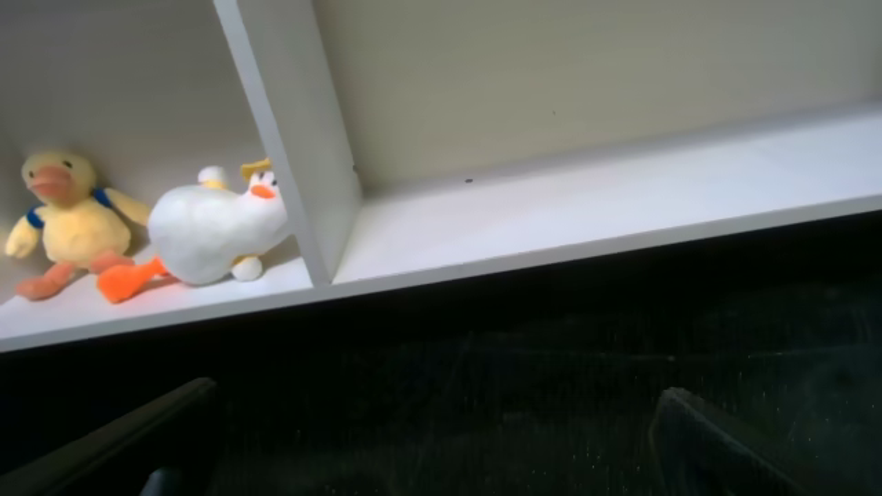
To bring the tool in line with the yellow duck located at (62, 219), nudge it left.
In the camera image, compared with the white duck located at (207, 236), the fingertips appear lower.
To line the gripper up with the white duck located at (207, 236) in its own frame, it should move 0.168 m left and 0.067 m down.
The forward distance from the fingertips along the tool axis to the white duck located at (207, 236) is 0.210 m.
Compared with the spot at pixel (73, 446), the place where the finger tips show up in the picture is higher.
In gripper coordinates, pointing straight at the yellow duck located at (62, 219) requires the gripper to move down.
